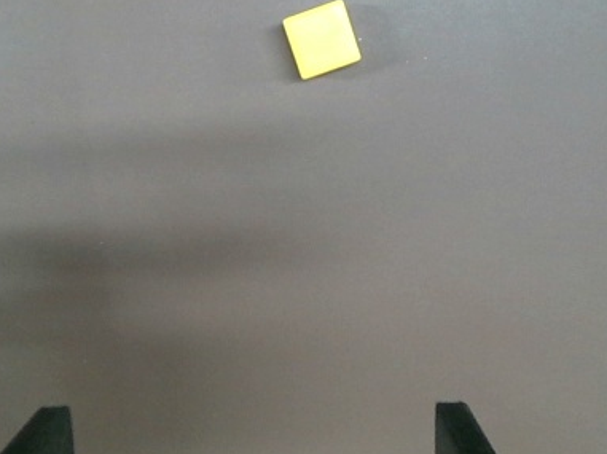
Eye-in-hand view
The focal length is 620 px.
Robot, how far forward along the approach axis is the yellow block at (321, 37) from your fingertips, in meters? 0.345 meters forward.
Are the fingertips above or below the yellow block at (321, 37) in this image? The fingertips appear below the yellow block at (321, 37) in the image.
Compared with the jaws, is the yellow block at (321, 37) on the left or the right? Going by the photo, right.
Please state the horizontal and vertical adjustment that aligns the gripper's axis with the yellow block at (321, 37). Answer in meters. Go 0.034 meters right and 0.143 meters up.
